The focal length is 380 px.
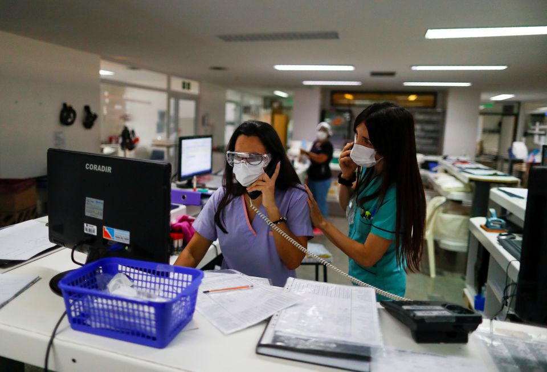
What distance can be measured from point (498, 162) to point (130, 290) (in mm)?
15135

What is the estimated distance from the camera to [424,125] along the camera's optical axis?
388 inches

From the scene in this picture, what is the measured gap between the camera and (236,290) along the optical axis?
129cm

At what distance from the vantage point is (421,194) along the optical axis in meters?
1.55

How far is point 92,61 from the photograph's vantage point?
6082mm

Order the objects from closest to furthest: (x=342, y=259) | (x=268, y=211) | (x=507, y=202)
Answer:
(x=268, y=211)
(x=507, y=202)
(x=342, y=259)

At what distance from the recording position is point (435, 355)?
3.27 ft

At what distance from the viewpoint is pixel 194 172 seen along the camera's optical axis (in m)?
3.68

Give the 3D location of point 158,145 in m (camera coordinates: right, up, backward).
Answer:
(-2.49, 0.87, -8.29)

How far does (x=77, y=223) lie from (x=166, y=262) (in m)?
0.42

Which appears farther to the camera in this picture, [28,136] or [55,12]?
[28,136]

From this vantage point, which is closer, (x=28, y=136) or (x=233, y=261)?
(x=233, y=261)

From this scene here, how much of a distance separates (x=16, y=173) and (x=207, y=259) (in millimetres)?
4309

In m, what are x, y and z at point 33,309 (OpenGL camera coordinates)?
(-0.73, -0.38, -1.17)

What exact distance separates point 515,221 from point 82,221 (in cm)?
334

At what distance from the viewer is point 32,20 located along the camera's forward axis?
4.07 metres

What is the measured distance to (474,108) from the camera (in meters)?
9.20

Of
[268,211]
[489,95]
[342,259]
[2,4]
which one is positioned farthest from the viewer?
[489,95]

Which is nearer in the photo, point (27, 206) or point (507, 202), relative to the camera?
point (507, 202)

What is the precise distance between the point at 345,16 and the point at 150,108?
577cm

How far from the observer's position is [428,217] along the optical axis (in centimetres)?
417

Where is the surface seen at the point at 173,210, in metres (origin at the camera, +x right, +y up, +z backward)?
(-0.63, -0.16, -2.40)

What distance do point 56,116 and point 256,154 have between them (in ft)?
16.6
